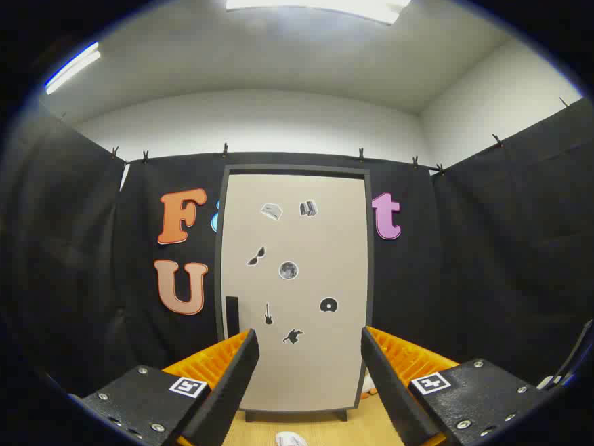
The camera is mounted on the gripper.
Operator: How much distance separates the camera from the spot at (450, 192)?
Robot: roughly 43.5 in
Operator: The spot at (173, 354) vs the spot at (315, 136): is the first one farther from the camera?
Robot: nope
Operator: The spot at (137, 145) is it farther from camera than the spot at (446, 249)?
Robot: yep
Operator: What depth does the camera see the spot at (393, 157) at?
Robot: roughly 64.5 in
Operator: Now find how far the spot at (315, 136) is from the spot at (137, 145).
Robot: roughly 59.1 in
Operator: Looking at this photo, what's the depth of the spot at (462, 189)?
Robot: roughly 39.6 in
